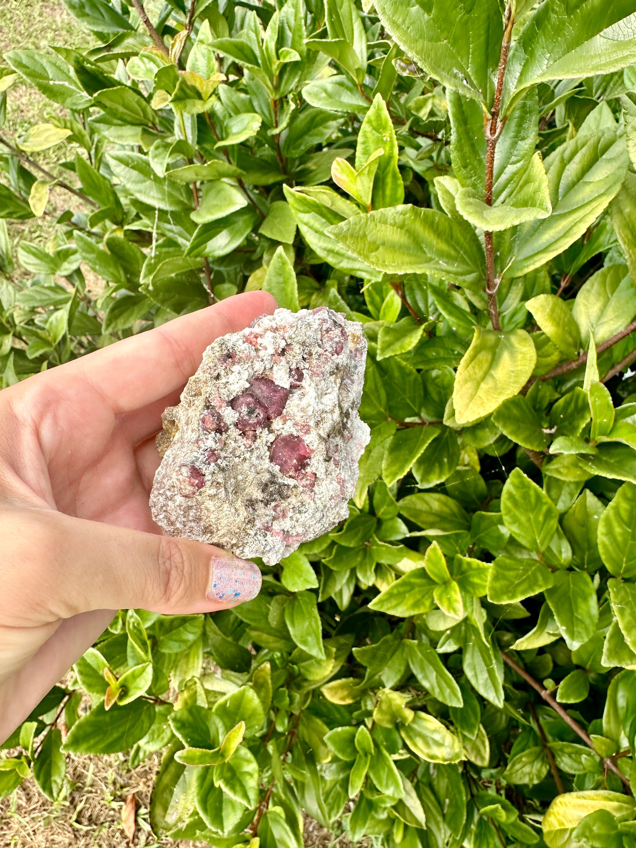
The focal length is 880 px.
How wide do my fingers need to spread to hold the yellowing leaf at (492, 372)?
Something like 2.5 cm.
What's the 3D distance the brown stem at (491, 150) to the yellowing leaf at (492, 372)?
Close to 8.8 cm.
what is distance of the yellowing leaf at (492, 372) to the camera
Depth: 33.9 cm.
